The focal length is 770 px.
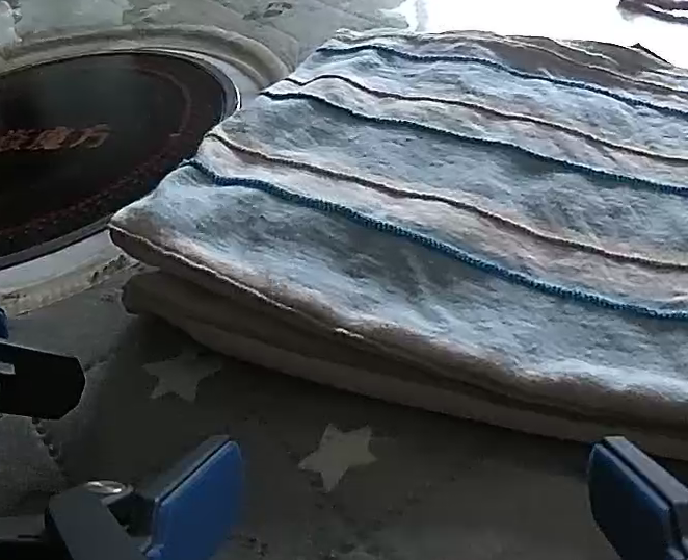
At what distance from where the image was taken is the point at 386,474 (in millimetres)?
199

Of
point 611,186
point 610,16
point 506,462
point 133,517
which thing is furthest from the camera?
point 610,16

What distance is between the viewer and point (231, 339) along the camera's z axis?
227mm

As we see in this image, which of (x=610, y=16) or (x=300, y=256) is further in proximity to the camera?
(x=610, y=16)

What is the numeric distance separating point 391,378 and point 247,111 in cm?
13.3

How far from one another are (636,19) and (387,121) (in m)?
0.260

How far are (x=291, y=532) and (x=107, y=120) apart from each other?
28.4 cm

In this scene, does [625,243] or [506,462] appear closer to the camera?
[506,462]

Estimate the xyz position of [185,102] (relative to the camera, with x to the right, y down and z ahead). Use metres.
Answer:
(-0.087, -0.095, 0.406)

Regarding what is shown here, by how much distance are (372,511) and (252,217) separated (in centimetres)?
9.9

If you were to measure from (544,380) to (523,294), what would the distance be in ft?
0.116

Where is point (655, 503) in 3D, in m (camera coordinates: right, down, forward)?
(0.043, 0.031, 0.098)

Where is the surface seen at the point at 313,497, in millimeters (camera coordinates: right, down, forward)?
(-8, 56, 195)

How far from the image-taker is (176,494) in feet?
0.338

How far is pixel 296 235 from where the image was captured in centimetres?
23.6

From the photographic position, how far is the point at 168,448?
0.695 ft

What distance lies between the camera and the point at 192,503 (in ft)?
0.354

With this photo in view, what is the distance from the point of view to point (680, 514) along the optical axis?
0.090 m

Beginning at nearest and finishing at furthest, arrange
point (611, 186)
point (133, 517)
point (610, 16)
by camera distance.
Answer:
point (133, 517) < point (611, 186) < point (610, 16)

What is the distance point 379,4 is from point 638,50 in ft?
0.712

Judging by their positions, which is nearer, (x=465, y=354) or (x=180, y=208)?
(x=465, y=354)

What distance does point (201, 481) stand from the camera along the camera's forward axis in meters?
0.112

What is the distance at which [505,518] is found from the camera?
0.600 feet
